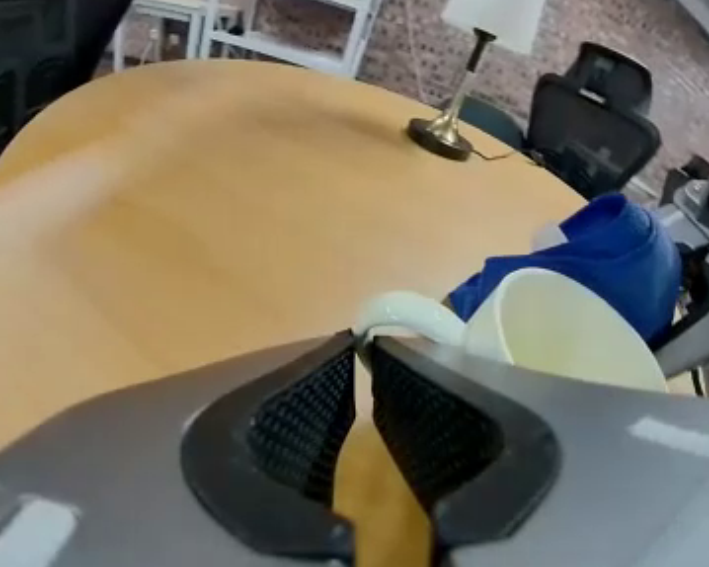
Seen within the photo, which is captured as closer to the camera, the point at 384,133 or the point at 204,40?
the point at 384,133

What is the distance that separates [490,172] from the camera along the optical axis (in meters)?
0.481

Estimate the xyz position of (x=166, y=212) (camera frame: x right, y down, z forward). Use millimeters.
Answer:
(-137, -45, 193)

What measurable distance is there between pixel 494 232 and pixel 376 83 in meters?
2.255

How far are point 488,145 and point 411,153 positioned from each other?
1.142 ft

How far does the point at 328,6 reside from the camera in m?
1.573

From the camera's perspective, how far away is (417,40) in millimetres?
1710

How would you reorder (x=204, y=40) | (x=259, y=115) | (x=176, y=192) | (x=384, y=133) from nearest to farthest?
1. (x=176, y=192)
2. (x=259, y=115)
3. (x=384, y=133)
4. (x=204, y=40)

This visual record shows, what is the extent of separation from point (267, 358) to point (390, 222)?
207mm

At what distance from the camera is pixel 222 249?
192mm

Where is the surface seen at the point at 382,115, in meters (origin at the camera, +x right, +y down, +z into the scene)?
(0.055, -0.326, 0.517)

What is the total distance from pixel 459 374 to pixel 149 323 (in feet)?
0.485

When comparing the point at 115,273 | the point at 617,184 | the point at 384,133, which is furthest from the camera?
the point at 617,184

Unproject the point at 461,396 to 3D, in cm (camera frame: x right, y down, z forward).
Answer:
(2.5, 2.8, 7.2)

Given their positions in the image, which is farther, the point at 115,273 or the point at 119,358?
the point at 115,273

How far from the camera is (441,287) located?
23.7 centimetres

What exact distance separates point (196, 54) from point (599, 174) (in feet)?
7.956

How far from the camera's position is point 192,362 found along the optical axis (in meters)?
0.141

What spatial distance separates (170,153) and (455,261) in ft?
0.941

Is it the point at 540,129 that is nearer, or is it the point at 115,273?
the point at 115,273

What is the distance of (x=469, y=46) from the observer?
1.688m

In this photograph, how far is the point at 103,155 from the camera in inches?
7.94

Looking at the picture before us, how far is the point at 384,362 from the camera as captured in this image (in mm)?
111
